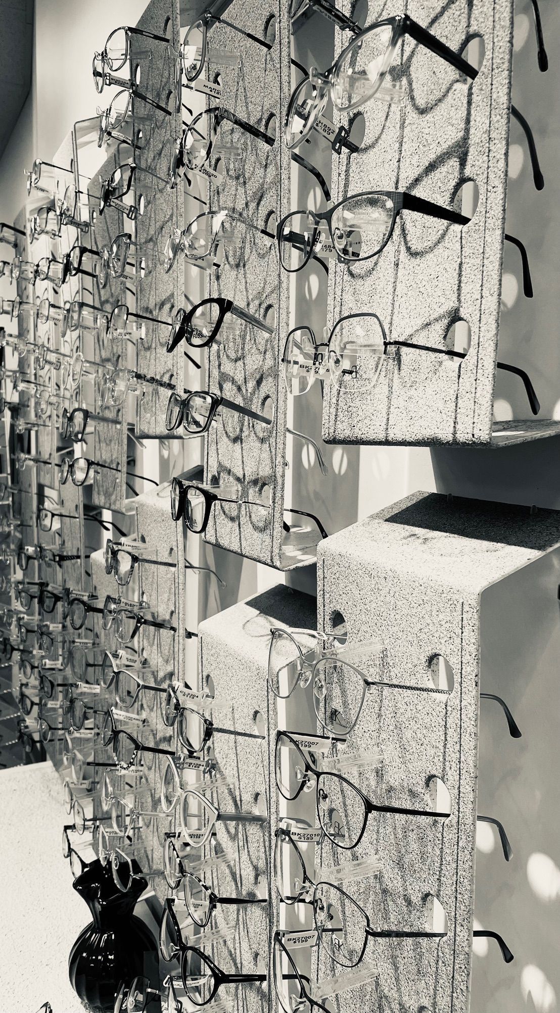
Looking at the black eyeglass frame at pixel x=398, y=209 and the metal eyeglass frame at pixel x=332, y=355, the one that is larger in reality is the metal eyeglass frame.
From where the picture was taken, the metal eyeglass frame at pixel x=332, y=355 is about 836 mm away.
